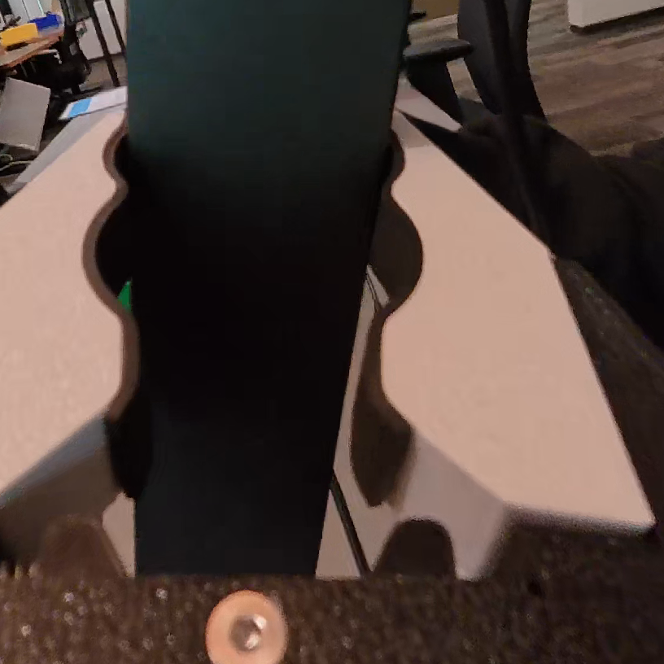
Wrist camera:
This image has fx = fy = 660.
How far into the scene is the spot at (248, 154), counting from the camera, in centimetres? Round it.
The spot at (248, 154) is at a depth of 11 centimetres.
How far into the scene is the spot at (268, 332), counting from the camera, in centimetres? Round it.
The spot at (268, 332) is at a depth of 14 centimetres.
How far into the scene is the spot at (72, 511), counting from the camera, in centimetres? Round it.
The spot at (72, 511) is at a depth of 7 centimetres.
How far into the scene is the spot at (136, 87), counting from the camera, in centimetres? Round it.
The spot at (136, 87) is at a depth of 11 centimetres.
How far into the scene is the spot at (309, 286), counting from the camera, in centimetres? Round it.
The spot at (309, 286) is at a depth of 13 centimetres.
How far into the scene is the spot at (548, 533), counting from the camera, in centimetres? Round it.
The spot at (548, 533) is at a depth of 7 centimetres.
